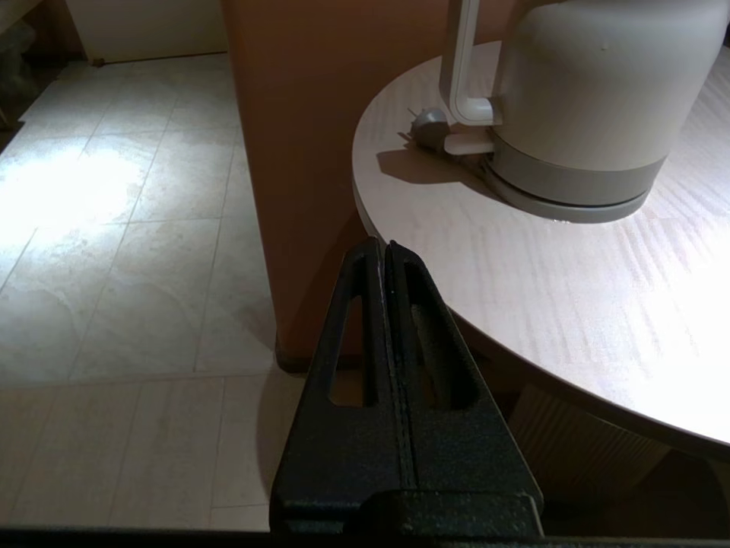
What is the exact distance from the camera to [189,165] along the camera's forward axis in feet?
6.223

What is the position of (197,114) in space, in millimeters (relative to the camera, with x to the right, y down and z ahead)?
(-758, -716, 2187)

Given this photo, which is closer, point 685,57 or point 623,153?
point 685,57

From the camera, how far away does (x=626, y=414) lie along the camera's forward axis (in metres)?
0.295

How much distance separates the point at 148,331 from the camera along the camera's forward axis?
132.1 cm

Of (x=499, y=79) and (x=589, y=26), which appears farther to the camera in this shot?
(x=499, y=79)

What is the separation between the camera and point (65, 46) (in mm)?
2572

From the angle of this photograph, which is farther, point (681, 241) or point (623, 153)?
point (681, 241)

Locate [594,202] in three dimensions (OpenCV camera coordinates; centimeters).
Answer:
(17.8, -5.6, 39.8)

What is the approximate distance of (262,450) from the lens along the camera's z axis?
108.9cm

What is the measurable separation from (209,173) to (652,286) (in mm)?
1744

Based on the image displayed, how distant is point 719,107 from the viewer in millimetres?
572

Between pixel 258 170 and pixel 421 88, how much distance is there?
0.353 meters

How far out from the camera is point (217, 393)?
1.186 m

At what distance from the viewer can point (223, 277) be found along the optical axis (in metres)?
1.466

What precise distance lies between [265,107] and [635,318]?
602 mm

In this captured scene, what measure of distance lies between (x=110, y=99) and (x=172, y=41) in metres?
0.559

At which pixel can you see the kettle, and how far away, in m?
(595, 91), 0.342 m
